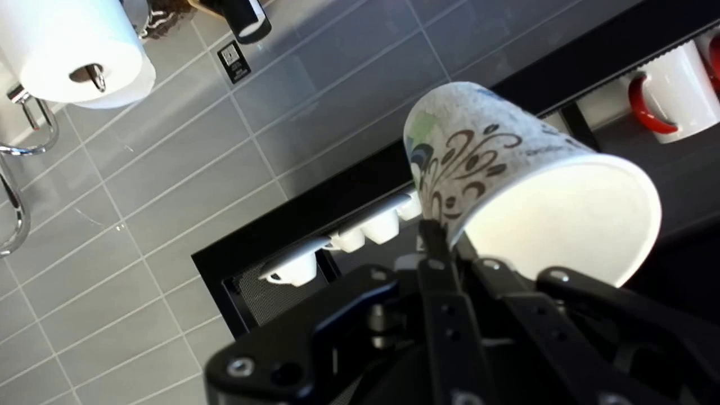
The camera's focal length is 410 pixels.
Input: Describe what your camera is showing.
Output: A black gripper holds a patterned paper cup in front of a grey tiled wall, with white cups on a dark shelf, a mug with a red handle, and a white paper roll on a metal holder.
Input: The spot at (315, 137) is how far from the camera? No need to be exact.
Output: 74 cm
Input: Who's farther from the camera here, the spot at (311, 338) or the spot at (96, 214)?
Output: The spot at (96, 214)
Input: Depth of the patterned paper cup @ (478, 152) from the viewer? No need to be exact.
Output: 16 cm
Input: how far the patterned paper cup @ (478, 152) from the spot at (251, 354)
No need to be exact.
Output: 11 cm
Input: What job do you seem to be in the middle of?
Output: I seem to be moving a paper cup near a dark shelf that holds other cups.
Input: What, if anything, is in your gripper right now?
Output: A paper cup with a swirly pattern
